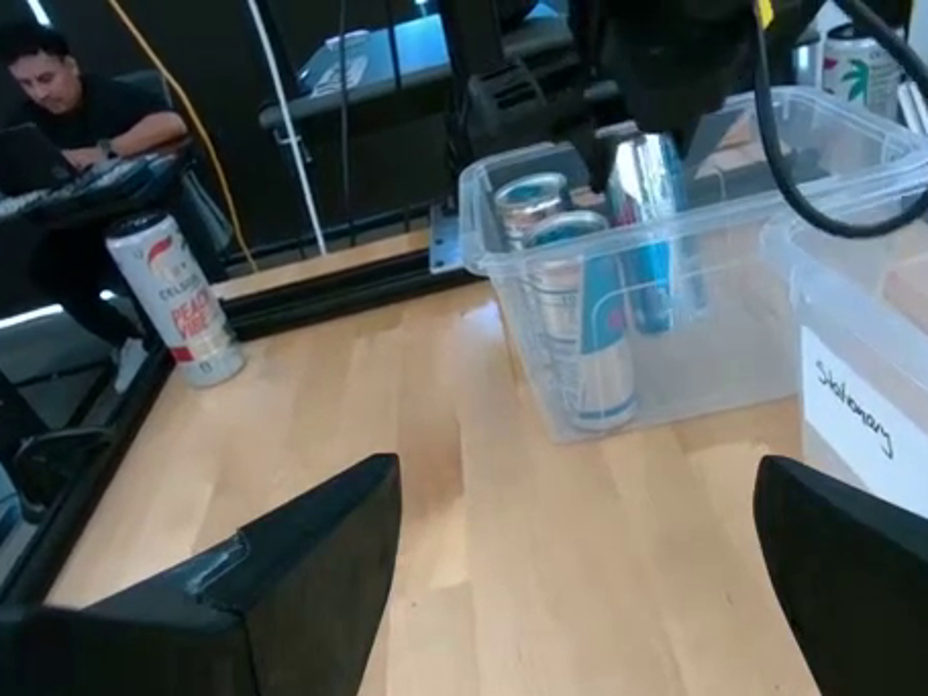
Q1. If the robot picked up the blue-and-silver soda can at (578, 292), would it need to carry it left or right to reach the red-white can at (156, 262)?
A1. left

Q2. Is the red-white can at (156, 262) narrow enough to fit between gripper fingers opened all the way to 0.1 m? Yes or no?
A2. yes

Q3. depth check: moving the red-white can at (156, 262) to the blue-and-silver soda can at (578, 292), does it go closer to the camera or farther from it?
A3. closer

